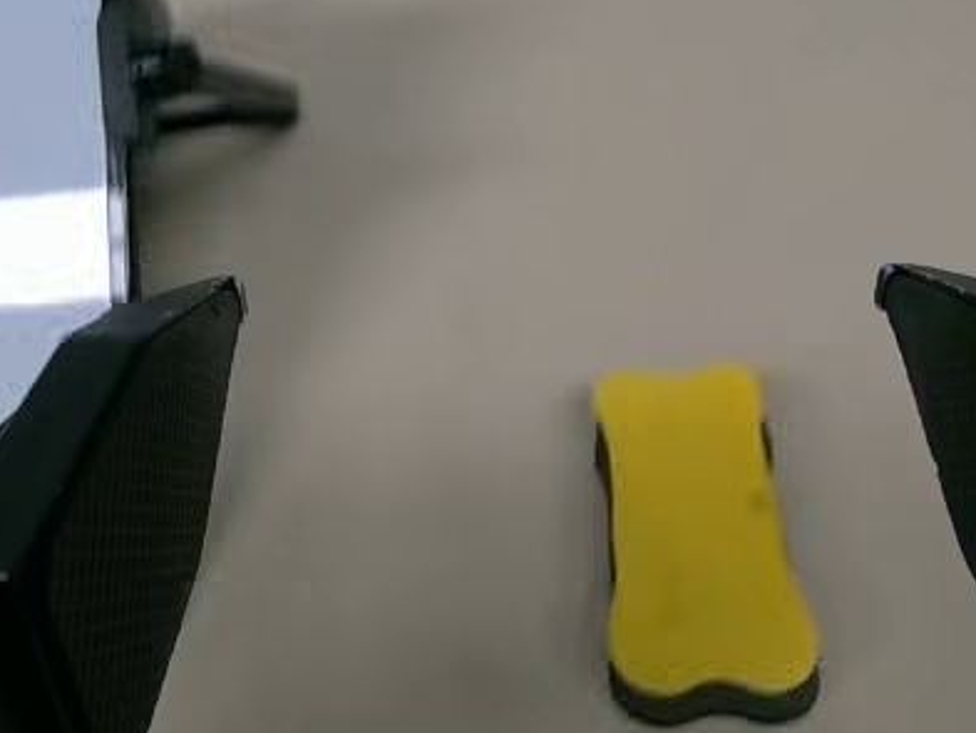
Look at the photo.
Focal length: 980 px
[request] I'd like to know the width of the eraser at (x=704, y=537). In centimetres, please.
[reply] 3.4 centimetres.
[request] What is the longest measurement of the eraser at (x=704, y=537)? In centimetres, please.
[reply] 6.7 centimetres.
